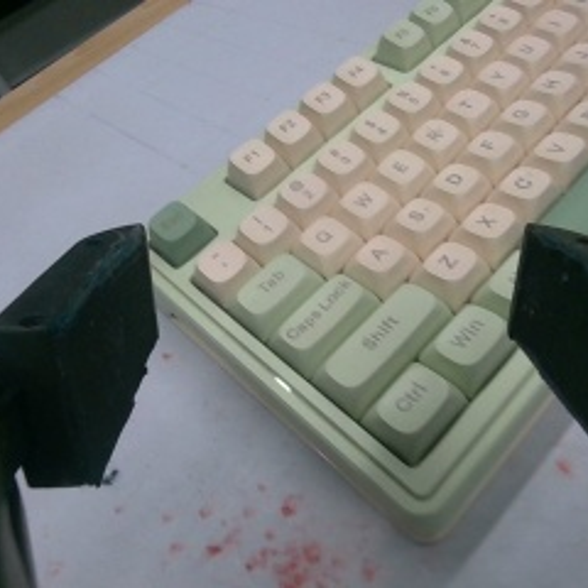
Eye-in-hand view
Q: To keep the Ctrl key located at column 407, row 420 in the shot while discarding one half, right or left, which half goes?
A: left
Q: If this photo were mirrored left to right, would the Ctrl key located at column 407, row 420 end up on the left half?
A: yes
